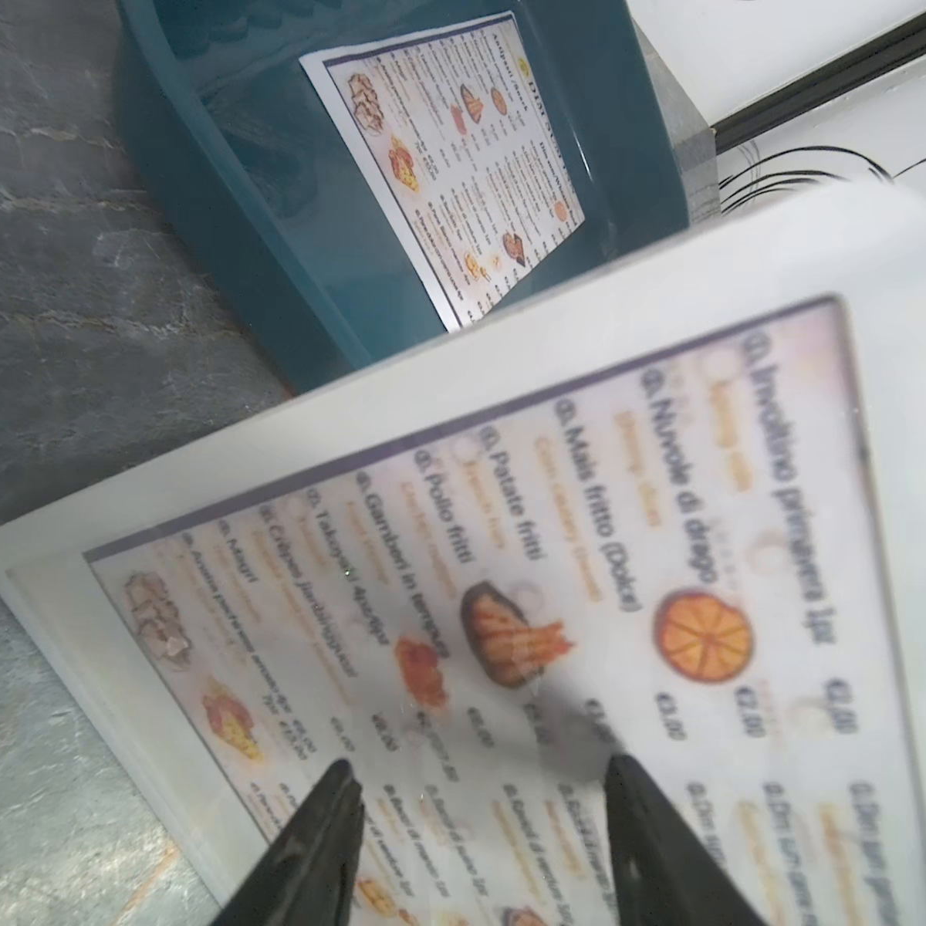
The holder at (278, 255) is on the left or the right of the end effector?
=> The side of the gripper that the holder at (278, 255) is on is the left.
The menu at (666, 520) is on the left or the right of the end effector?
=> The side of the gripper that the menu at (666, 520) is on is the right.
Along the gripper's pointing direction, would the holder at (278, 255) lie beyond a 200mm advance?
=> No
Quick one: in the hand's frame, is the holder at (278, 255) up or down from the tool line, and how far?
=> The up/down offset of the holder at (278, 255) from the tool axis, in the gripper's frame, is 72mm up.
